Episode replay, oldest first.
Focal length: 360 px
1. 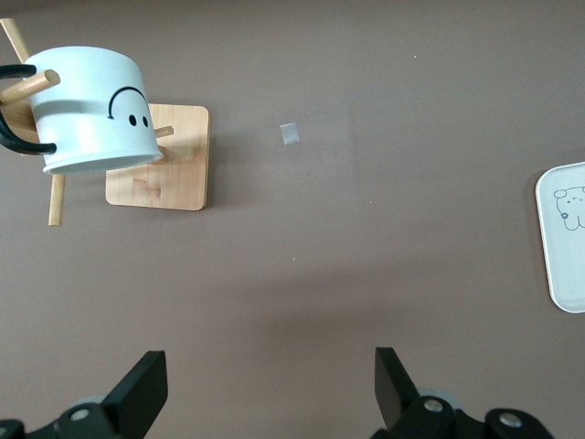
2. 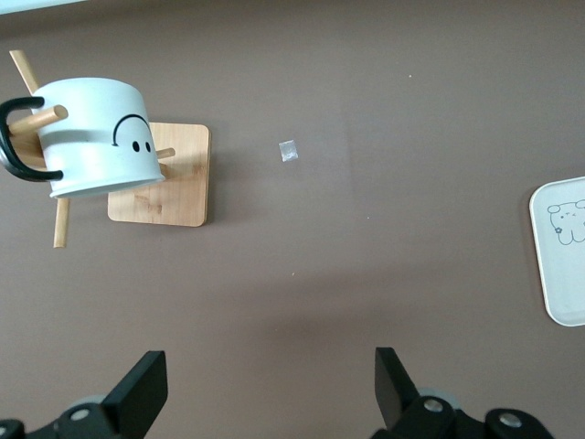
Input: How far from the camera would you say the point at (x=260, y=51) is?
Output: About 54.8 cm.
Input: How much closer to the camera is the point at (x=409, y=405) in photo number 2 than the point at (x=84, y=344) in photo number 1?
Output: 48.0 cm.
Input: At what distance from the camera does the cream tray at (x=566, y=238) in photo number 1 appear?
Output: About 51.7 cm.
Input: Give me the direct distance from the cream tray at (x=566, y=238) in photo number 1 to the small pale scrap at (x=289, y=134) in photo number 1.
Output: About 43.8 cm.
